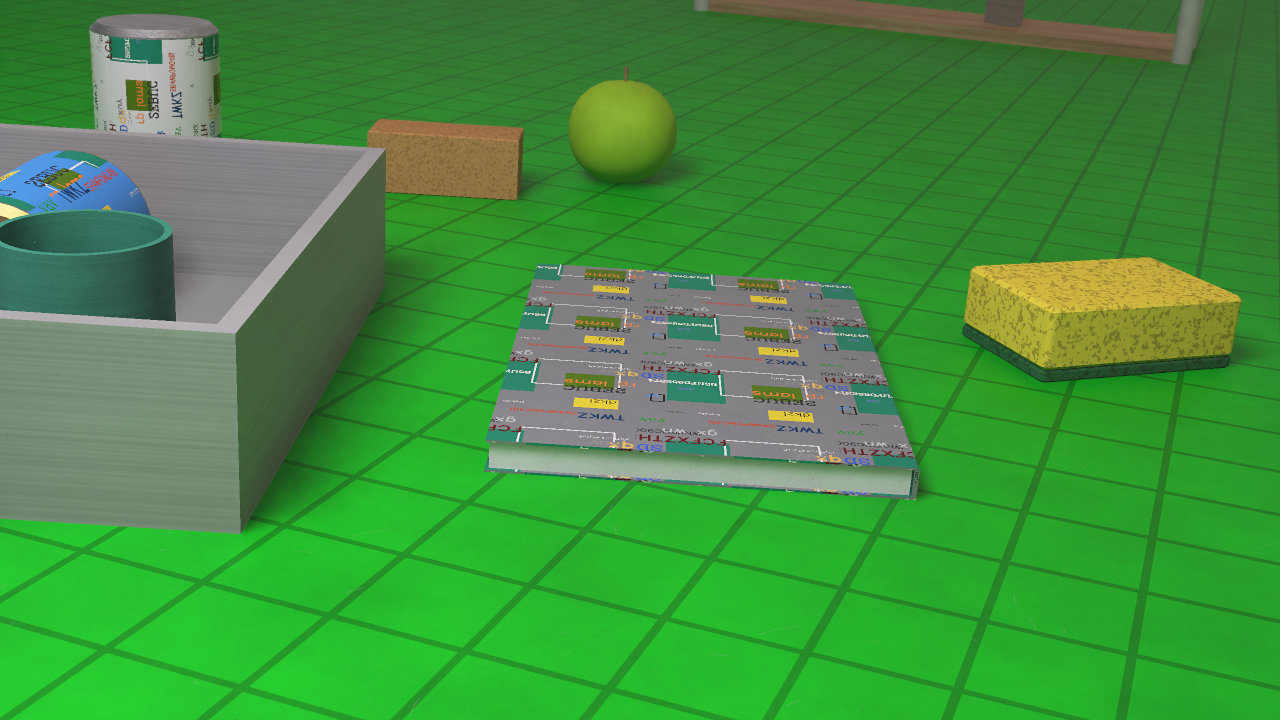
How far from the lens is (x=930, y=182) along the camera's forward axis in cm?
116.0

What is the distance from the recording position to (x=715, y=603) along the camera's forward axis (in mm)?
526

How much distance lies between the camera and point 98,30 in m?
0.91

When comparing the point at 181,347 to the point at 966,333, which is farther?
the point at 966,333

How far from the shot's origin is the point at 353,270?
740 millimetres

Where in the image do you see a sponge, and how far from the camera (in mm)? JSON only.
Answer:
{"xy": [1100, 318], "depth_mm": 754}

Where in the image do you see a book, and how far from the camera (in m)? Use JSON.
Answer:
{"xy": [699, 385], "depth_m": 0.684}

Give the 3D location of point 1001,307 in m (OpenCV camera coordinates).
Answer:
(0.181, -0.026, 0.782)

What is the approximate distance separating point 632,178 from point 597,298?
30.0 centimetres

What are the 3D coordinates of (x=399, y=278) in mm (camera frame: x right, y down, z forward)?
(-131, -44, 851)

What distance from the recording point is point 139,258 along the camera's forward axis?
595mm

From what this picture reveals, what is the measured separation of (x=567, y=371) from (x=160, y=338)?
20.8cm

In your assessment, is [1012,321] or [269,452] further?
[1012,321]

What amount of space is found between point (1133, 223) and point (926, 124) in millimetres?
335

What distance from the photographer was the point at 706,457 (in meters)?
0.61

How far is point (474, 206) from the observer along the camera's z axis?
3.309ft

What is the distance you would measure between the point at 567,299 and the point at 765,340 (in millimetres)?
107

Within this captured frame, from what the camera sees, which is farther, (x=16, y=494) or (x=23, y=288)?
(x=23, y=288)

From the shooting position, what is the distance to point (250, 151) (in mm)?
803
